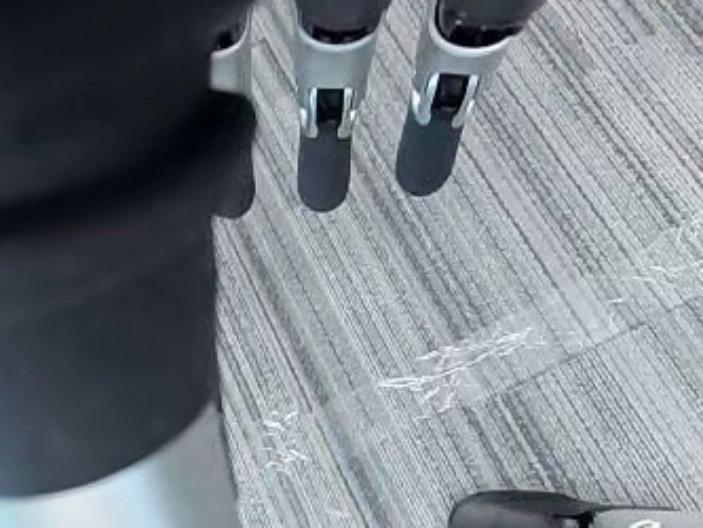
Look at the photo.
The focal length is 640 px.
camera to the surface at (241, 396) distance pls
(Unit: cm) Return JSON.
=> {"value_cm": 62.5}
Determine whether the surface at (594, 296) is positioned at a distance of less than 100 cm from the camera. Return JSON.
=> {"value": true}
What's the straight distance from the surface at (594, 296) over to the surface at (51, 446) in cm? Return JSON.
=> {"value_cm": 58.1}
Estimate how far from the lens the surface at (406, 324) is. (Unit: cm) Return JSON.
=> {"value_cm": 61.1}
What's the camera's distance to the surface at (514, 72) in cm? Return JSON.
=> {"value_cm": 66.2}
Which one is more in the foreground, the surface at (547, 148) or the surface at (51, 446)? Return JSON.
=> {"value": "surface at (51, 446)"}
